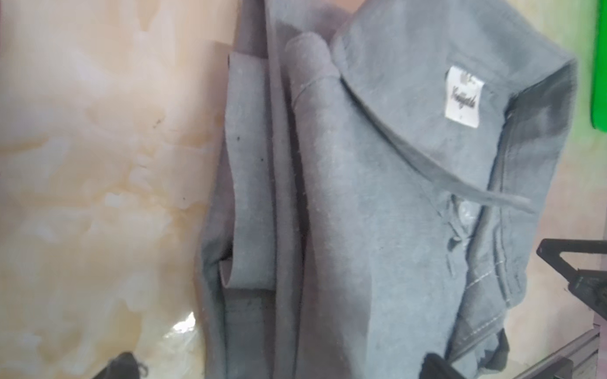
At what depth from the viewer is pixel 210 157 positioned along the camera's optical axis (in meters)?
0.12

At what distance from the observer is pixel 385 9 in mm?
142

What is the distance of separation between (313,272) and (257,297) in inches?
1.25

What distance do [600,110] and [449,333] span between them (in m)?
0.45

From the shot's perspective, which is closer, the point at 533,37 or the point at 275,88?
the point at 275,88

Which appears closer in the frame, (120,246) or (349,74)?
(120,246)

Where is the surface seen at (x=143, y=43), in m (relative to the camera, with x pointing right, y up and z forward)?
(-0.060, 0.051, 0.107)

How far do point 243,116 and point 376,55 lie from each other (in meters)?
0.07

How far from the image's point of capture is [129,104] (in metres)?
0.10

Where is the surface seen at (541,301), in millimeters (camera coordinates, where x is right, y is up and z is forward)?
(298, -133, 396)

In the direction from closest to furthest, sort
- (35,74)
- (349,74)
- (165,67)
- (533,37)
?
1. (35,74)
2. (165,67)
3. (349,74)
4. (533,37)

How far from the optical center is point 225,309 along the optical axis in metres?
0.12

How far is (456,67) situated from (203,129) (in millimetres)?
165

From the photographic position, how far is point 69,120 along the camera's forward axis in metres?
0.09

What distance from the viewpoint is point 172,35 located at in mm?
113

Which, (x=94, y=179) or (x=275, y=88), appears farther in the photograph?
(x=275, y=88)

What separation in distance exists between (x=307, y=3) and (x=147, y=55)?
2.92 inches

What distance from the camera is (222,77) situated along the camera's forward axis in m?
0.13

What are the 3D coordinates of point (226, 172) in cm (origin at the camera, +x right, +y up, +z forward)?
(-3.4, 0.7, 12.5)

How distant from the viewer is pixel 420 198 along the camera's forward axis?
0.570ft

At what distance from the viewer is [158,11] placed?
11.0 centimetres

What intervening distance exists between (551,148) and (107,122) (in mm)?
295

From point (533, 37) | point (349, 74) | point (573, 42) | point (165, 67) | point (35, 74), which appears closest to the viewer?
point (35, 74)
